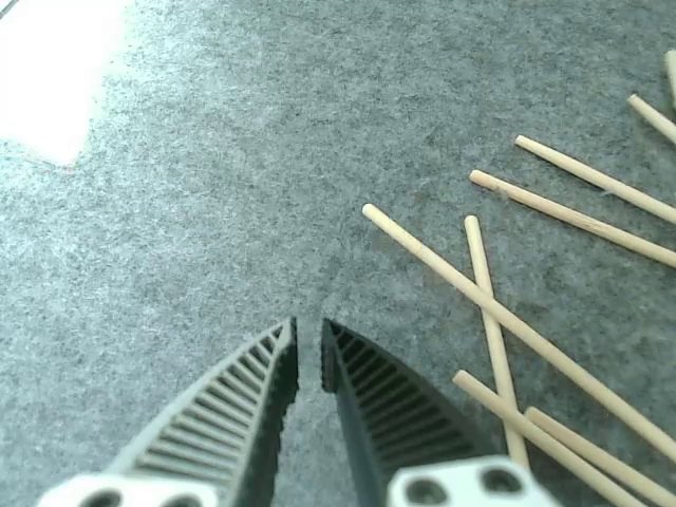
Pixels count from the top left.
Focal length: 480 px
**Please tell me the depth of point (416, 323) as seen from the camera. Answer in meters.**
~0.19 meters.

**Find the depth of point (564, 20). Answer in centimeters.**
~25 centimeters.

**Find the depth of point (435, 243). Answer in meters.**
~0.20 meters.

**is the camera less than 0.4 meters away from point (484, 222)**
Yep.

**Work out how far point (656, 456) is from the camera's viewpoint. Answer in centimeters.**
~16 centimeters.

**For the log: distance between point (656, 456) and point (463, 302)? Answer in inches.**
~3 inches.

